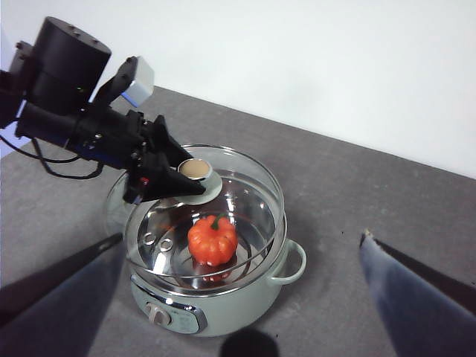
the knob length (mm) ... 37
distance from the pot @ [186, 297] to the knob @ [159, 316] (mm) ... 58
